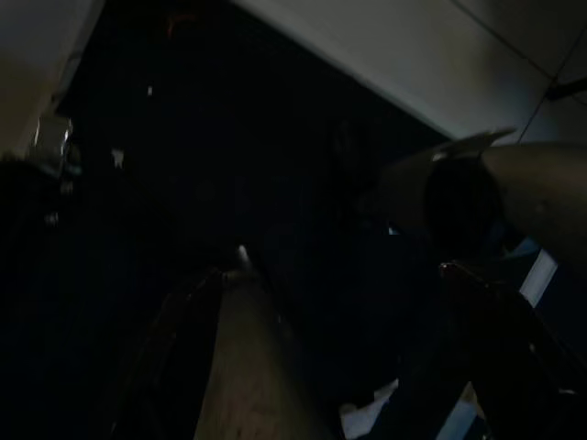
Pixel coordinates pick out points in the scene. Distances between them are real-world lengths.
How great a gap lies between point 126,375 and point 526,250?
10.26 inches

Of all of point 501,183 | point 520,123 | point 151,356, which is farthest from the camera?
point 520,123

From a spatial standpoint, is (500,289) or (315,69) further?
(315,69)

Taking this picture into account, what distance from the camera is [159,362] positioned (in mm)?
69

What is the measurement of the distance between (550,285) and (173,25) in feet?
2.504

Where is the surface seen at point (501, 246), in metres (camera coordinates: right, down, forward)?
(0.136, 0.018, 0.248)

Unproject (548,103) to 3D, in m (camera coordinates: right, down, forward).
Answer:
(0.450, -0.208, 0.665)

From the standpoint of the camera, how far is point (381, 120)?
0.567m

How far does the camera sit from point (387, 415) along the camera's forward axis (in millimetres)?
681

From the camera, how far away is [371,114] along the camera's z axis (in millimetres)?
562

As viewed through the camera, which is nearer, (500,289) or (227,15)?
(500,289)

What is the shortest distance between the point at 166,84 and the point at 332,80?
0.230m

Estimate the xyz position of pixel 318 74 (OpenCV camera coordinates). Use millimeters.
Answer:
(32, -208, 536)

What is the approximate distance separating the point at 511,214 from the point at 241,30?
0.422m

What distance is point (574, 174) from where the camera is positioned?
19.2 cm

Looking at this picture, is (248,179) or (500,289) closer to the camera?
(500,289)

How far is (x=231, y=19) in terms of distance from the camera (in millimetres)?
490

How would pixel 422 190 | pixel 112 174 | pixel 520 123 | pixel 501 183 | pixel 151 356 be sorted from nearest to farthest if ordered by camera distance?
pixel 151 356
pixel 501 183
pixel 422 190
pixel 112 174
pixel 520 123

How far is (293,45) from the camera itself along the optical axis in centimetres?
52.1

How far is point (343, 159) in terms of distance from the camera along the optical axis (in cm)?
56.0

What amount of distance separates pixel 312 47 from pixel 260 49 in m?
0.075

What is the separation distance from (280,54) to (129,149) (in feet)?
0.788

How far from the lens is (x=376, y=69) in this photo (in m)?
0.557
